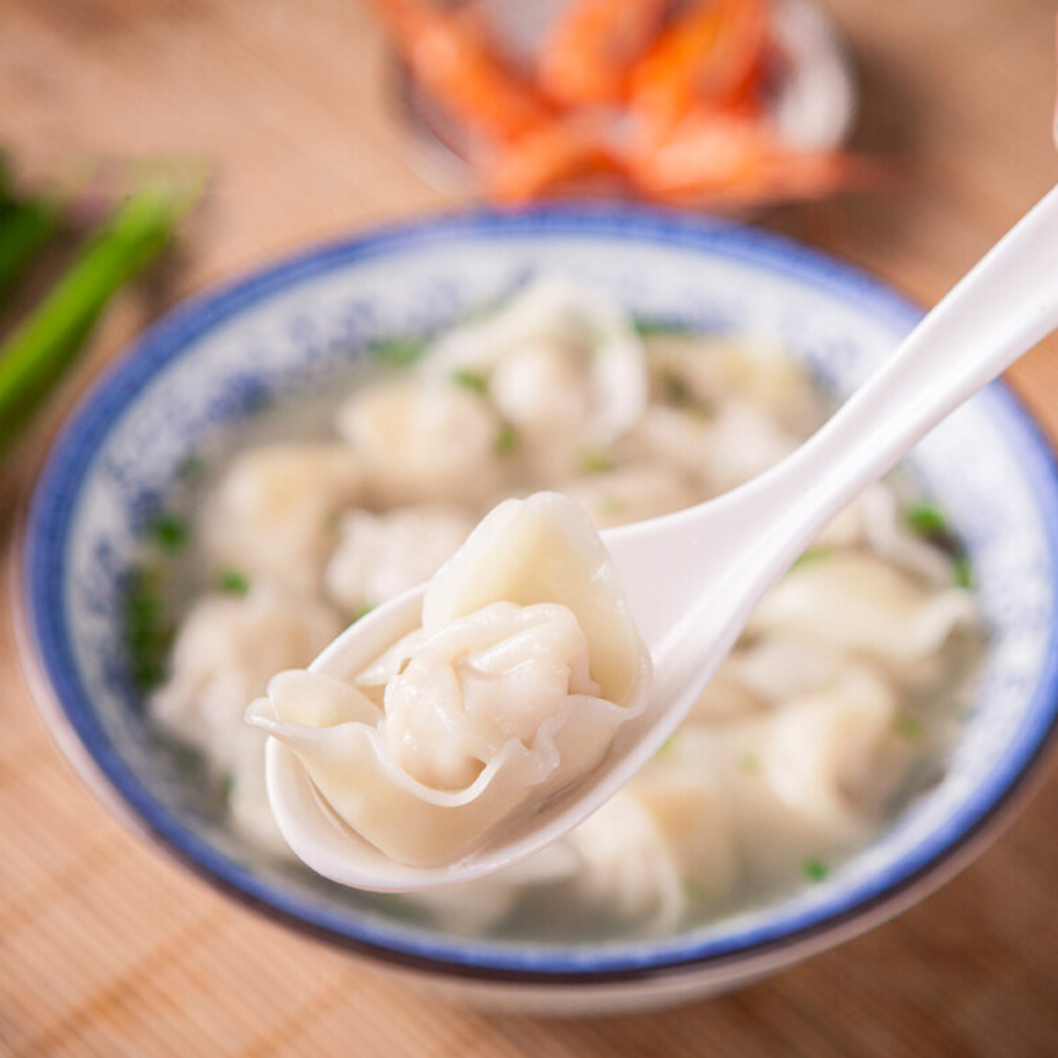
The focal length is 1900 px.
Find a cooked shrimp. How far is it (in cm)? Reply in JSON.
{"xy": [738, 164], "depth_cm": 38.3}
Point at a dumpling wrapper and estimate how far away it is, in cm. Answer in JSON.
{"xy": [538, 746], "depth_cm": 21.9}
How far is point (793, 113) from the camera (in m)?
0.402
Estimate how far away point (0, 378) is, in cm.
32.3
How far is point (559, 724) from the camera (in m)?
0.221
